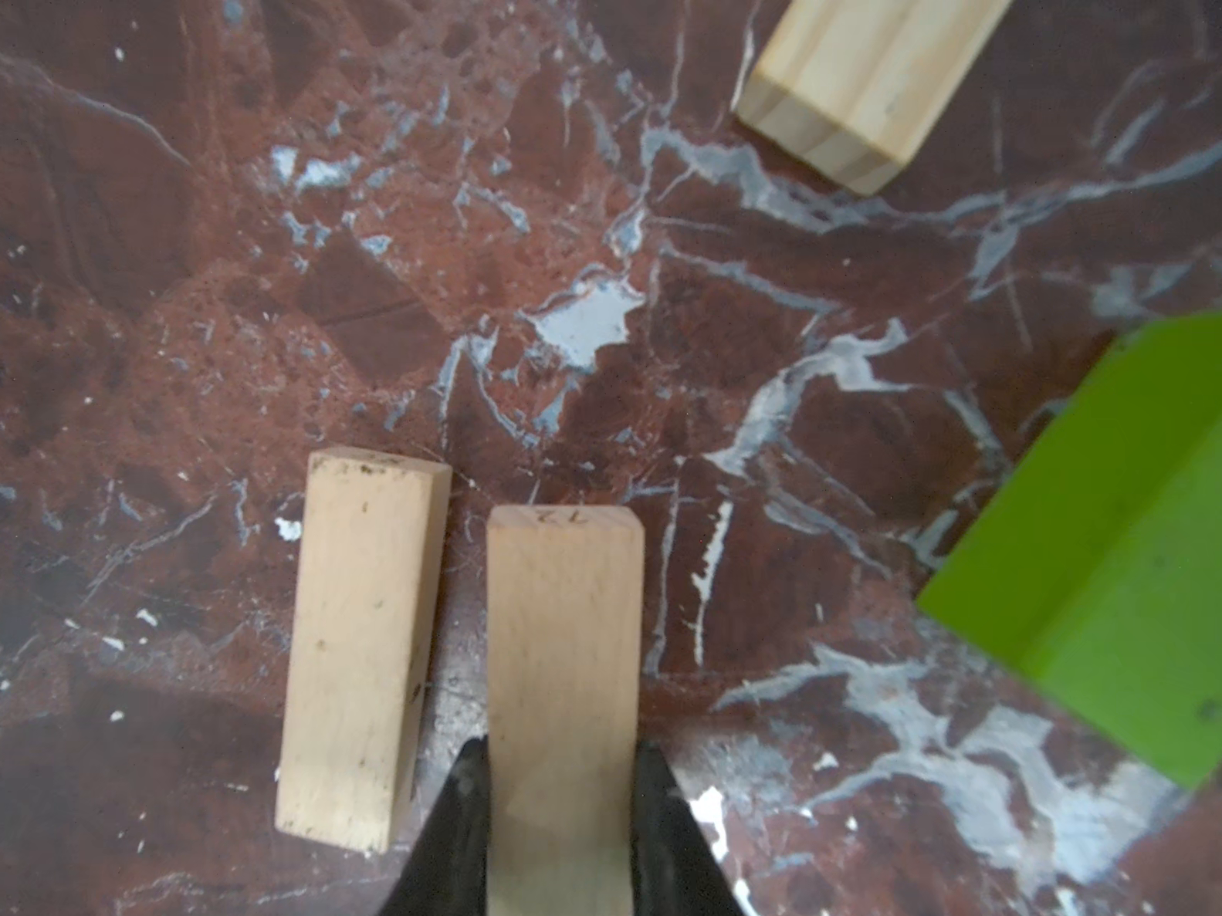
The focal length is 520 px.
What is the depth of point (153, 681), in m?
0.125
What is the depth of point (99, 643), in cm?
12.6
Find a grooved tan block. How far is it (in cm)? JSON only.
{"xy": [374, 496], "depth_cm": 9.9}
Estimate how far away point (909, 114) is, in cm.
8.4
